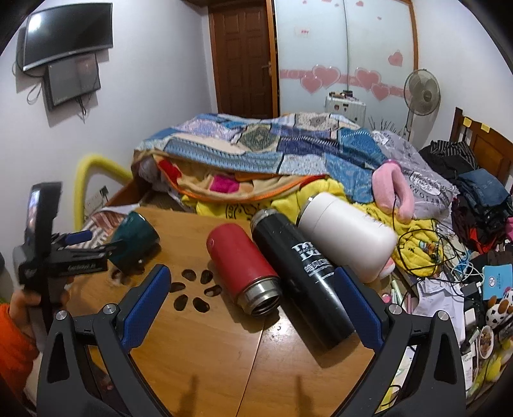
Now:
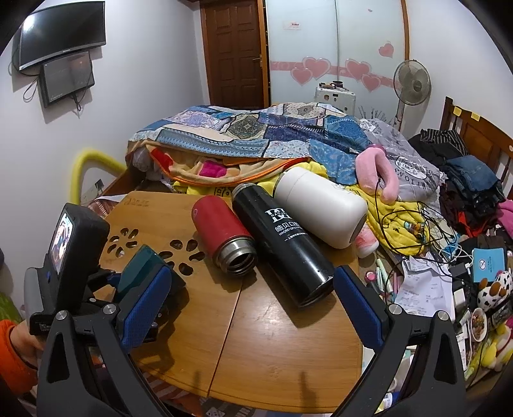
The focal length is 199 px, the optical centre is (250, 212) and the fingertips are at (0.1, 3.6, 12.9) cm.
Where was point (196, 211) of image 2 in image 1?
[213, 241]
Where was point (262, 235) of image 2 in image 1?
[288, 272]
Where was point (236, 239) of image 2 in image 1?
[262, 280]
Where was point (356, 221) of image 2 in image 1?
[386, 256]
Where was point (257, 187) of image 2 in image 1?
[280, 216]
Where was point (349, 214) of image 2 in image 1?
[380, 250]
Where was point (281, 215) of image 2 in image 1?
[309, 252]
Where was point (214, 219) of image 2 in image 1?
[236, 255]
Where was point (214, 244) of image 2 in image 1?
[237, 284]
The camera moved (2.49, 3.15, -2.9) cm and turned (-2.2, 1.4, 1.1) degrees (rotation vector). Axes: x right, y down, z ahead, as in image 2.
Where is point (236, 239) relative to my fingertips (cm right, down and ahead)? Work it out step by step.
In image 1: (262, 280)
Lens distortion: too large to triangulate
Depth ≈ 22.9 cm
Right of the camera = (x - centre x) · depth / focal length = (236 - 250) · 22.9 / 199 = -1.6 cm
Down from the camera = (y - centre y) · depth / focal length = (239 - 212) · 22.9 / 199 = 3.1 cm
Offset = (right, down, depth) - fingertips = (-1.6, 3.1, 22.9) - (0.1, 3.6, 12.9) = (-1.7, -0.5, 10.0) cm
Would the fingertips close on that exact spot? no
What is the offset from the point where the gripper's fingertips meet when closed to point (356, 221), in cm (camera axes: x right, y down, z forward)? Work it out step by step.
In image 1: (386, 256)
Lens distortion: too large to triangulate
Depth ≈ 22.7 cm
Right of the camera ≈ 13.5 cm
Down from the camera ≈ 1.1 cm
Offset = (right, down, depth) - fingertips = (13.5, 1.1, 22.7) - (0.1, 3.6, 12.9) = (13.4, -2.5, 9.8) cm
Would the fingertips close on that exact spot? no
